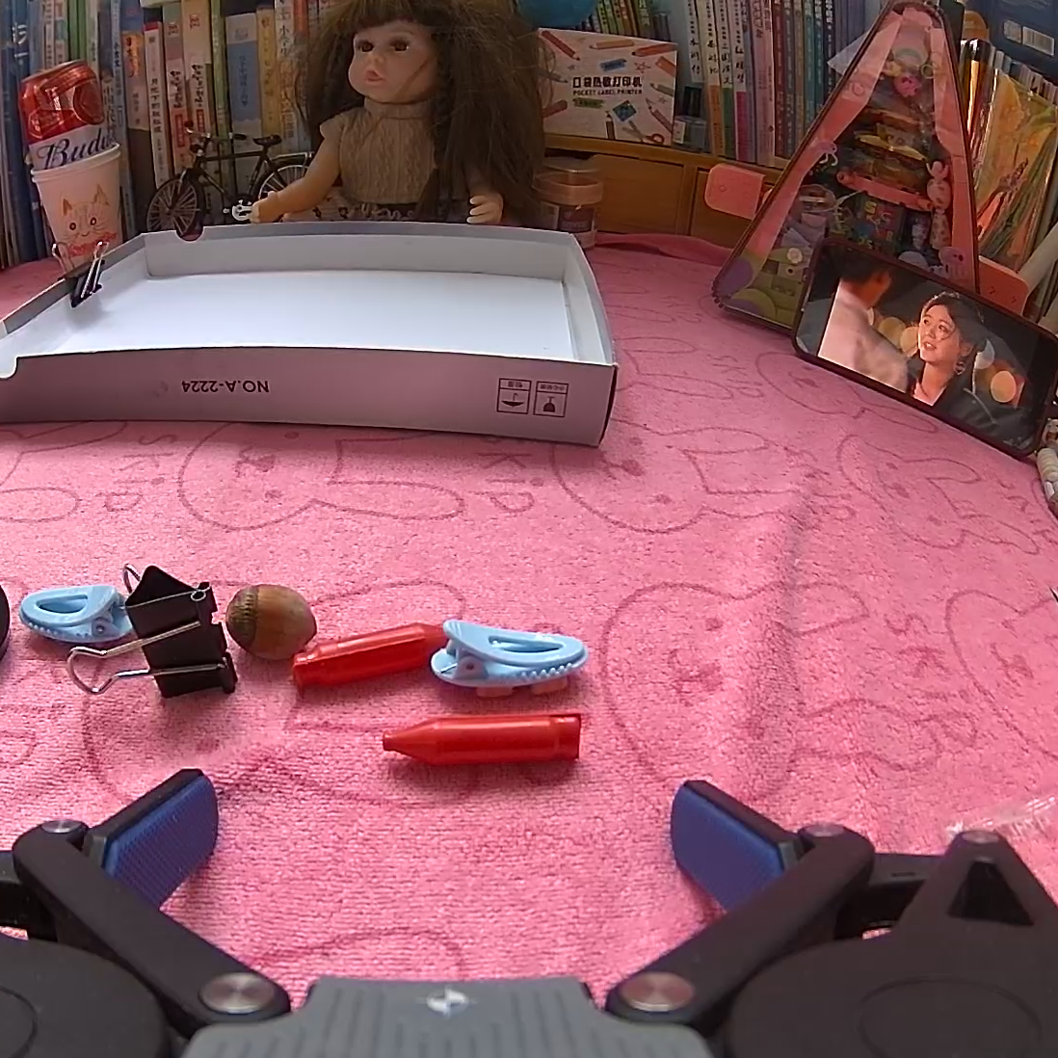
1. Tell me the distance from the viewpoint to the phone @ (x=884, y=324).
Around 34.1 cm
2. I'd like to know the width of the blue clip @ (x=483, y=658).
Around 1.7 cm
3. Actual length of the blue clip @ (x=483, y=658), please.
Around 3.6 cm
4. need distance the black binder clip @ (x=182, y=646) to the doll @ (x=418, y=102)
Around 44.2 cm
